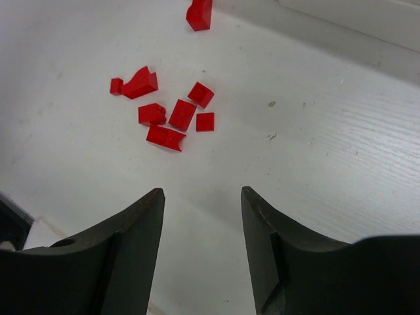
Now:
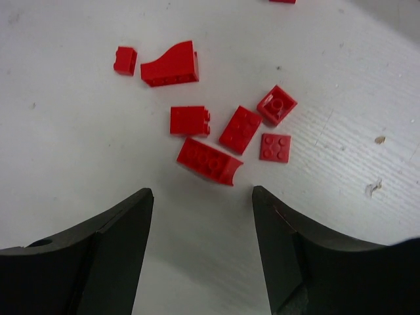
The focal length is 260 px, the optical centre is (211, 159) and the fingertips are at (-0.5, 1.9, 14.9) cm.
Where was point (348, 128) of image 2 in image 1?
[251, 100]
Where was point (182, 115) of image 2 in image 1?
[144, 111]
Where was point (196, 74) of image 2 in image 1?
[152, 85]
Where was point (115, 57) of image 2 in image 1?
[110, 85]
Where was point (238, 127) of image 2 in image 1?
[178, 112]
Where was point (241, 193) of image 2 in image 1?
[187, 155]
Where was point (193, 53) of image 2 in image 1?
[151, 73]
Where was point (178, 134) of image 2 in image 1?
[144, 122]
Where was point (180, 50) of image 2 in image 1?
[141, 73]
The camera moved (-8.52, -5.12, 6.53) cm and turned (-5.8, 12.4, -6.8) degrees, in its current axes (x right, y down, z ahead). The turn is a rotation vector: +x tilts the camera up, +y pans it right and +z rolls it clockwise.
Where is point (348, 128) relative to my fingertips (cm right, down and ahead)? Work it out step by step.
In image 1: (251, 100)
Lens distortion: small
Without the rotation = (251, 100) rotated by (5.8, -12.4, 6.8) degrees = (203, 74)
Shift in x = 203 - 348 = -145 px
Pixels from centre = 203 - 211 = -8 px
Depth = (focal length * move right - pixels from centre * move ahead) / shift = (260 * (-8.52) - (-8) * 6.53) / (-145) = (-2215.2 - (-52.24)) / (-145) = -2162.96 / (-145) = 14.9 cm
Right of the camera = (x - centre x) * depth / focal length = (348 - 211) * 14.9 / 260 = 7.9 cm
Down from the camera = (y - centre y) * depth / focal length = (128 - 159) * 14.9 / 260 = -1.8 cm
Offset = (right, down, depth) - fingertips = (7.9, -1.8, 14.9) - (-0.5, 1.9, 14.9) = (8.4, -3.7, 0.0) cm
Between the fingers? no
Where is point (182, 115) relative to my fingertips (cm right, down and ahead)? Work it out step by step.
In image 1: (144, 111)
Lens distortion: small
Without the rotation = (144, 111) rotated by (5.8, -12.4, 6.8) degrees = (85, 66)
Shift in x = 85 - 182 = -97 px
Pixels from centre = 85 - 211 = -126 px
Depth = (focal length * move right - pixels from centre * move ahead) / shift = (260 * (-8.52) - (-126) * 6.53) / (-97) = (-2215.2 - (-822.78)) / (-97) = -1392.42 / (-97) = 14.4 cm
Right of the camera = (x - centre x) * depth / focal length = (182 - 211) * 14.4 / 260 = -1.6 cm
Down from the camera = (y - centre y) * depth / focal length = (115 - 159) * 14.4 / 260 = -2.4 cm
Offset = (right, down, depth) - fingertips = (-1.6, -2.4, 14.4) - (-0.5, 1.9, 14.9) = (-1.1, -4.3, -0.5) cm
Between the fingers? no
